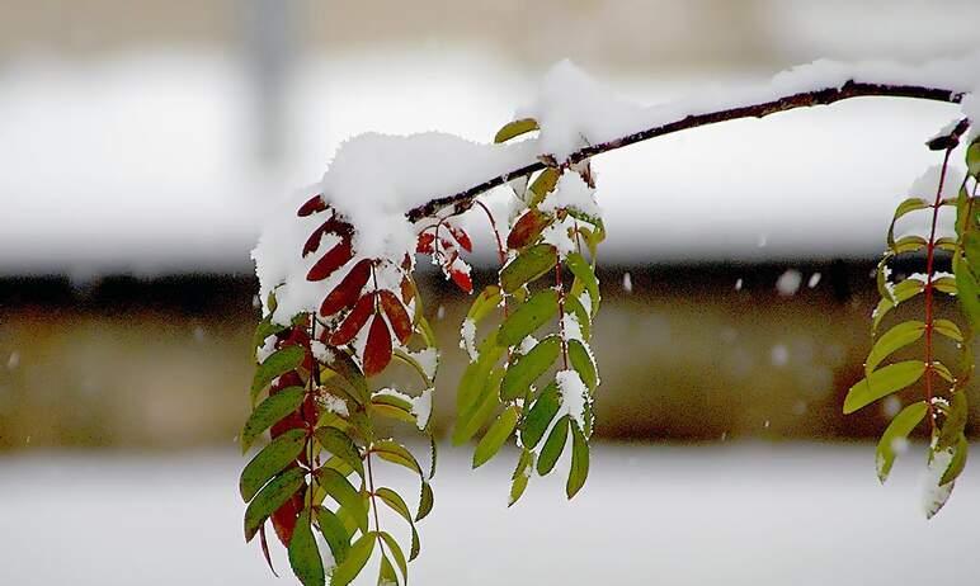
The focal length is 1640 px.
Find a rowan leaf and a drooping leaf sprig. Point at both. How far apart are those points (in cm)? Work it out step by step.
Rowan leaf: pixel (882, 383), depth ≈ 76.0 cm
Drooping leaf sprig: pixel (928, 329), depth ≈ 72.1 cm
Difference across the image ≈ 2.8 cm
Depth difference = 76.0 − 72.1 = 3.9 cm
Distance = √(difference across the image² + depth difference²) = √(2.8² + 3.9²) = 4.8 cm
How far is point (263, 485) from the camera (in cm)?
71.6
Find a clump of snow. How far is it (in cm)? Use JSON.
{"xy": [933, 485], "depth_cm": 73.8}
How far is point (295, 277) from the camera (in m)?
0.719
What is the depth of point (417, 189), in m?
0.726
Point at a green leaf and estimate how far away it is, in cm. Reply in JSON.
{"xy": [476, 378], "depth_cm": 74.6}
